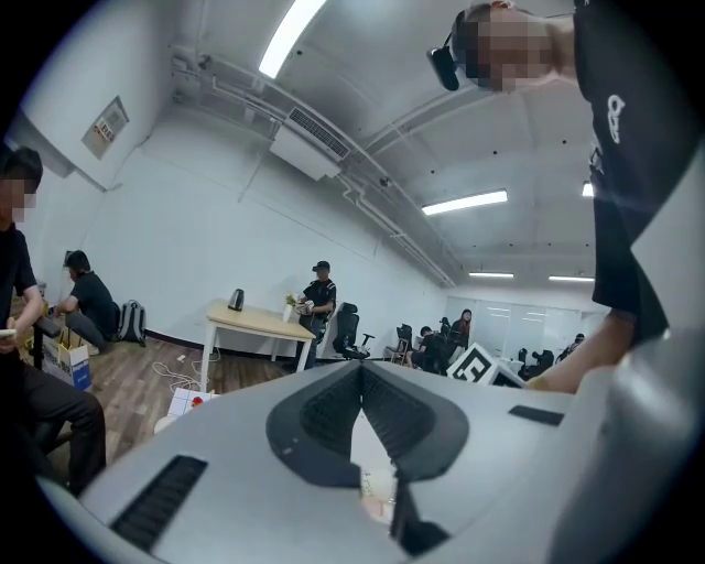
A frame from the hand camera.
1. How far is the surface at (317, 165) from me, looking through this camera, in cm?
203 cm
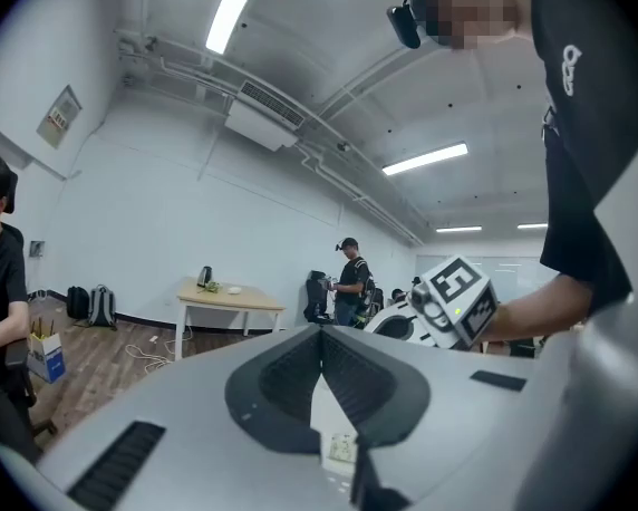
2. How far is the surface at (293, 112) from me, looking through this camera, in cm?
166 cm
